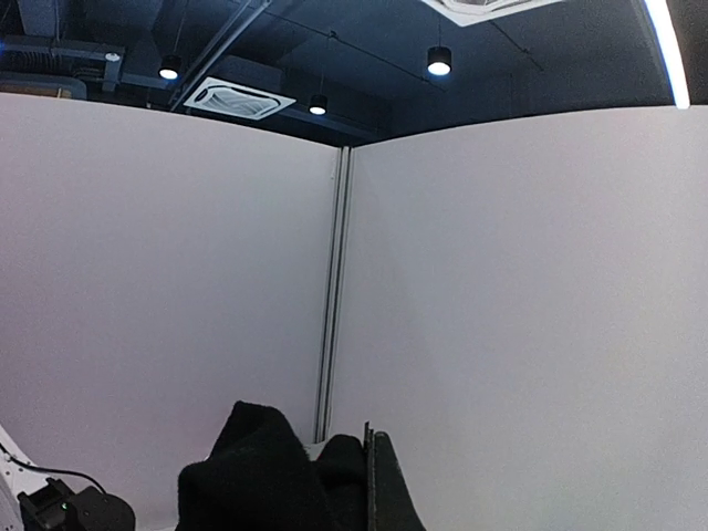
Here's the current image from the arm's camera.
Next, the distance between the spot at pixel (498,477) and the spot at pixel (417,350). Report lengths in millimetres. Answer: about 304 millimetres
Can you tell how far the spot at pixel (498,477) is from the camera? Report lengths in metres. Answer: about 0.571 metres
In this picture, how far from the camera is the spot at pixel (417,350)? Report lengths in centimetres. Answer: about 75.4 centimetres
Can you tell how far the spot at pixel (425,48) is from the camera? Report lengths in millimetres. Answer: about 2876 millimetres
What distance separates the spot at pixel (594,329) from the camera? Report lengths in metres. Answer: about 0.475 metres
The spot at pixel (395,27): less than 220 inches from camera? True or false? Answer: true
